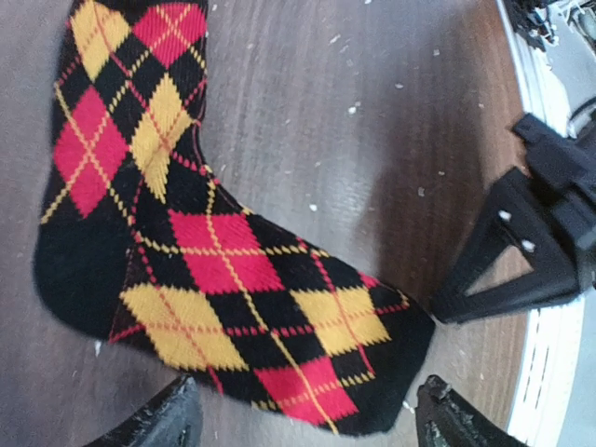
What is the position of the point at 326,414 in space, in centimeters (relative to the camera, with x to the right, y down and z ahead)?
(1.0, 8.7, 13.3)

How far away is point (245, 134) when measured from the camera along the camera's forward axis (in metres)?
0.140

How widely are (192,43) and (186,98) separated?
0.109 ft

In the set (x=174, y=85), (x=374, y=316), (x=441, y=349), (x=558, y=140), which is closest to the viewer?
(x=558, y=140)

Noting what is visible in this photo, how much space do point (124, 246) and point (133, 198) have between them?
2.0cm

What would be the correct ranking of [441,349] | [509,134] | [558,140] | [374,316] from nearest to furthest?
1. [558,140]
2. [374,316]
3. [441,349]
4. [509,134]

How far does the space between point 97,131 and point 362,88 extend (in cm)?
14.1

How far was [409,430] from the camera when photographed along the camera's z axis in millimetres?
155

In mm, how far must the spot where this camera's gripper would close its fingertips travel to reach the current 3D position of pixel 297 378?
37

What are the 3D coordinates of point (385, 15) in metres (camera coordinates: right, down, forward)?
(0.057, -0.157, 0.185)

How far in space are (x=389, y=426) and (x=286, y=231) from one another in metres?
0.119

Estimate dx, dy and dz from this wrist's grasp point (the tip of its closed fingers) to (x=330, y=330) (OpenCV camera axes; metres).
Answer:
(0.010, -0.009, 0.043)

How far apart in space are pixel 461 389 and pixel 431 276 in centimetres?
8.4

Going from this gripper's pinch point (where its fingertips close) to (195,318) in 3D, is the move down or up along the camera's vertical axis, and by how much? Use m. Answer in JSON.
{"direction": "up", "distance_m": 0.019}

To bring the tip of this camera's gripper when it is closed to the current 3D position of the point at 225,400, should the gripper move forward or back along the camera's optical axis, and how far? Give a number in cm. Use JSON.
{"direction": "forward", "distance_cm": 3.0}

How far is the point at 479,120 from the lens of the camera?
0.205 m

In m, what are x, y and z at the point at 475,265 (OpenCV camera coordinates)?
(0.087, 0.017, 0.145)

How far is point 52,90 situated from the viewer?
0.108m

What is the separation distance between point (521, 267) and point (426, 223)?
0.110m

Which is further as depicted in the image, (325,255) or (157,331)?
(325,255)

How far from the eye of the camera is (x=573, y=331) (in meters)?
0.233

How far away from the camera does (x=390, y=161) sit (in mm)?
168

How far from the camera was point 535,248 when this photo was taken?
114 mm

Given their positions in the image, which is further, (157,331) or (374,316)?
(374,316)

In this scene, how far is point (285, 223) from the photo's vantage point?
0.143m

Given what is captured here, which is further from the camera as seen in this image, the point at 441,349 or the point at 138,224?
the point at 441,349

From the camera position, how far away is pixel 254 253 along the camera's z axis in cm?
13.0
